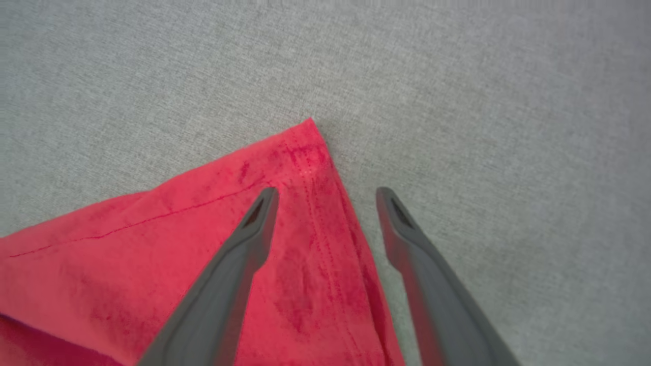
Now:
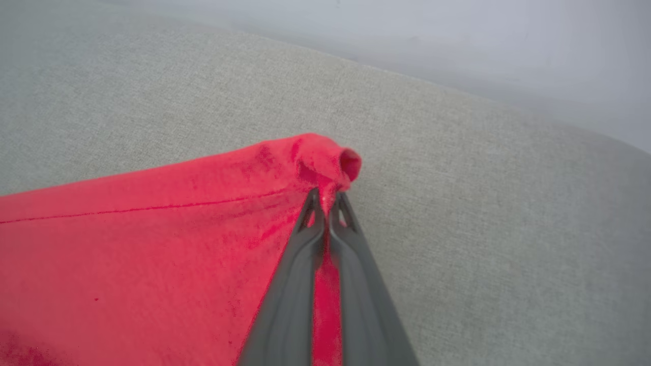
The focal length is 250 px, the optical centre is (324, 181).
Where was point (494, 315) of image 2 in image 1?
[600, 268]
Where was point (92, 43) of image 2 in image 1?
out of view
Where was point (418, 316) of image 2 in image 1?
[511, 264]
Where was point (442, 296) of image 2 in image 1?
[544, 241]
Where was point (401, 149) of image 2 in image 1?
[511, 34]
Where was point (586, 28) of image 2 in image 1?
out of view
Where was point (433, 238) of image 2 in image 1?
[544, 167]
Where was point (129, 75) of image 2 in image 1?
out of view
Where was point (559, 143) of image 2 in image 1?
out of view
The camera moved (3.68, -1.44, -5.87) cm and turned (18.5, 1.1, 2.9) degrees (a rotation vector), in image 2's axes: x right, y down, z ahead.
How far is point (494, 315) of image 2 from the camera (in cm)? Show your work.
Same point in image 1: (600, 268)
Lens distortion: too large to triangulate
Estimated depth ~ 17.3 cm
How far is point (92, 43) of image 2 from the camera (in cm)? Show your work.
Same point in image 1: out of view, so can't triangulate
Estimated depth ~ 29.0 cm
